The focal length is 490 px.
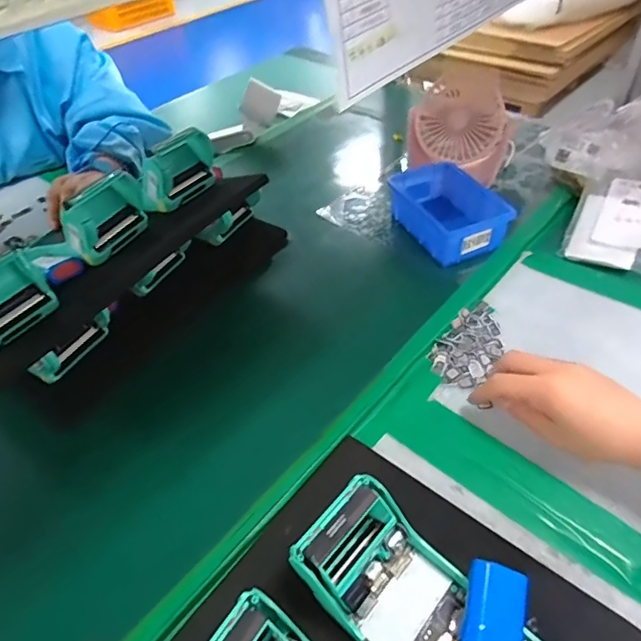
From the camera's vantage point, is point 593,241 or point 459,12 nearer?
point 459,12

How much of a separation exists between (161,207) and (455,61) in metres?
2.509

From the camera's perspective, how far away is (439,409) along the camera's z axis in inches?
18.15

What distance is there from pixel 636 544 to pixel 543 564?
78 millimetres

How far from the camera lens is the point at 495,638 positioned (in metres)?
0.292

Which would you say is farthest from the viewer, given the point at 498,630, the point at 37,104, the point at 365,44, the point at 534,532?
the point at 37,104

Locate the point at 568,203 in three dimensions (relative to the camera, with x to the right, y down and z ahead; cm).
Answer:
(34.1, -16.1, 66.9)

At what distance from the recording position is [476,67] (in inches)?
99.92

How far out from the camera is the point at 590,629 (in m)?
0.326

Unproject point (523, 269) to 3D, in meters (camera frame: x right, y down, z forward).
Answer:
(0.248, -0.063, 0.595)

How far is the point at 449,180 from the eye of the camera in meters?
0.661

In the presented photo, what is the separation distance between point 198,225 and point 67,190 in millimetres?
186

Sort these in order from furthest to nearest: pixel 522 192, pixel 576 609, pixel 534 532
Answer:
pixel 522 192 → pixel 534 532 → pixel 576 609

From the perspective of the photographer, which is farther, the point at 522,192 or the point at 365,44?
the point at 522,192

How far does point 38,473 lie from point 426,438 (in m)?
0.388

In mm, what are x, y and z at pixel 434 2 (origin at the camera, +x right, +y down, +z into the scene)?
(69, -191, 292)

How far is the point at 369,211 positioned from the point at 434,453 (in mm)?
369

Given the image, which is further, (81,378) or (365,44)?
(81,378)

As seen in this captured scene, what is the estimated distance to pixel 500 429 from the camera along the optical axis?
44.5 cm

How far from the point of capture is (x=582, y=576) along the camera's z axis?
0.353 meters

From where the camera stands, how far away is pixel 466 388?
475 mm

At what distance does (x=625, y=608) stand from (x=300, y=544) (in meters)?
0.230

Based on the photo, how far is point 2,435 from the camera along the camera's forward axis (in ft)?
1.613
